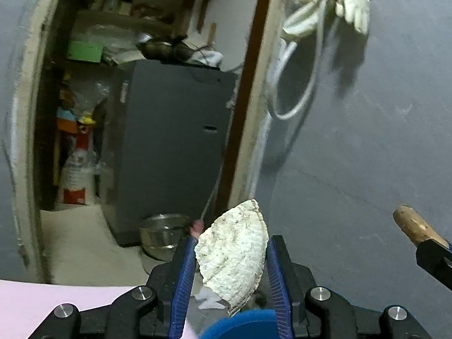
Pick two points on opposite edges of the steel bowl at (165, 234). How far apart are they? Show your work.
Actual size: about 18.3 cm
Opposite edges: (140, 238), (186, 236)
Size in the image = sqrt((186 - 140)^2 + (238 - 236)^2) = 46 px
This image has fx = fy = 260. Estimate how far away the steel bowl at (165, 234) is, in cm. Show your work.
Depth = focal length * actual size / size in the image = 260 * 18.3 / 46 = 103.4 cm
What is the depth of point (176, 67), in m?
1.028
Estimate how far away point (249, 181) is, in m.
0.915
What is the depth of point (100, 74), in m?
1.557
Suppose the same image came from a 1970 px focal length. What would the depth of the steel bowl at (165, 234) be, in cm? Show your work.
Depth = focal length * actual size / size in the image = 1970 * 18.3 / 46 = 783.7 cm
